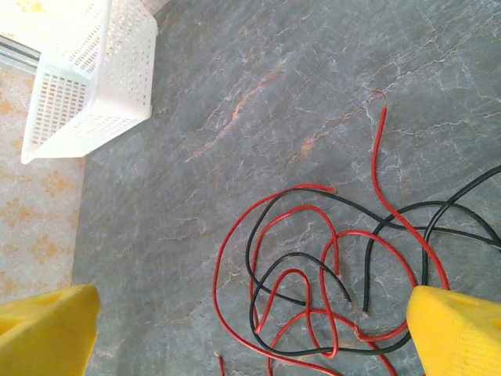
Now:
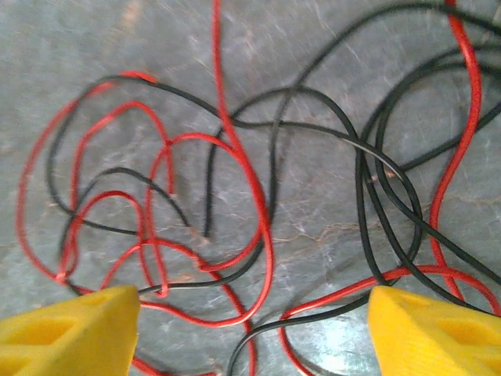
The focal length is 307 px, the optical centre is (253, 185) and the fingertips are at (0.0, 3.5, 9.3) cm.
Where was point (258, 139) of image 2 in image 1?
[410, 238]
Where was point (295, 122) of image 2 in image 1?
[444, 228]
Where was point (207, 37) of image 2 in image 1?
[366, 164]
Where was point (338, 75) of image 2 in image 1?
[479, 194]
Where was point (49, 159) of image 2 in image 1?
[237, 241]
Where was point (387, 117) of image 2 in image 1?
out of view
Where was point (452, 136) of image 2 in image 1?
out of view
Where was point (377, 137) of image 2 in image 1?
out of view
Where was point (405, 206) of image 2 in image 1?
out of view
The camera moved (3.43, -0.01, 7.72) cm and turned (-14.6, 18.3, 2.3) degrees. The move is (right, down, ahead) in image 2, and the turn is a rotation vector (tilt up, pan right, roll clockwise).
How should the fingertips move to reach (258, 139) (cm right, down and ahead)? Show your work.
Same point in image 1: (410, 238)
Lens distortion: small
Corrected for the turn = (410, 238) rotated by (14.6, -18.3, -2.3) degrees = (300, 153)
Parallax in x = 300 - 258 = 42 px
Pixels from centre = 300 - 253 = 47 px
Depth = (focal length * move right - pixels from centre * move ahead) / parallax = (307 * 3.43 - 47 * 7.72) / 42 = (1053.01 - 362.84) / 42 = 690.17 / 42 = 16.4 cm
Right of the camera = (x - centre x) * depth / focal length = (258 - 253) * 16.4 / 307 = 0.3 cm
Down from the camera = (y - centre y) * depth / focal length = (139 - 185) * 16.4 / 307 = -2.5 cm
Offset = (right, down, depth) - fingertips = (0.3, -2.5, 16.4) - (0.0, 3.5, 9.3) = (0.3, -6.0, 7.1) cm
If I closed now, would that point be between the fingertips? no
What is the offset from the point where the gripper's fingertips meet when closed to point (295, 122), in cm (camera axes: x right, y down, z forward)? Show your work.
Same point in image 1: (444, 228)
Lens distortion: small
Corrected for the turn = (444, 228) rotated by (14.6, -18.3, -2.3) degrees = (327, 143)
Parallax in x = 327 - 295 = 32 px
Pixels from centre = 327 - 253 = 74 px
Depth = (focal length * move right - pixels from centre * move ahead) / parallax = (307 * 3.43 - 74 * 7.72) / 32 = (1053.01 - 571.28) / 32 = 481.73 / 32 = 15.1 cm
Right of the camera = (x - centre x) * depth / focal length = (295 - 253) * 15.1 / 307 = 2.1 cm
Down from the camera = (y - centre y) * depth / focal length = (122 - 185) * 15.1 / 307 = -3.1 cm
Offset = (right, down, depth) - fingertips = (2.1, -3.1, 15.1) - (0.0, 3.5, 9.3) = (2.1, -6.6, 5.8) cm
If I closed now, would that point be between the fingertips? no
